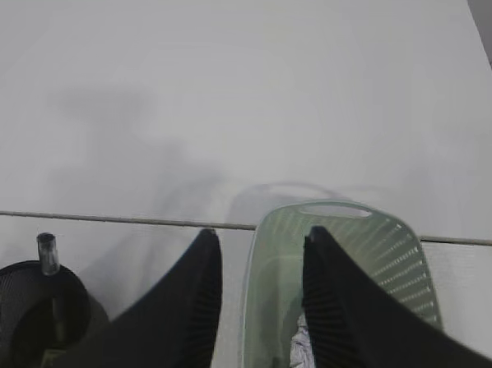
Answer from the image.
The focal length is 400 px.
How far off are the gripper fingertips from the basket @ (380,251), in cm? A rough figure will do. 29cm
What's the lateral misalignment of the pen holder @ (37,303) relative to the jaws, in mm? left 188mm
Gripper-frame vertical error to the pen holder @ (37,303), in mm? down 185mm
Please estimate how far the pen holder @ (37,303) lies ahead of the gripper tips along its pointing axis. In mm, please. 169mm
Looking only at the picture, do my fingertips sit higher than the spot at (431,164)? no
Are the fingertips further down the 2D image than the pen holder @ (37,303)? no
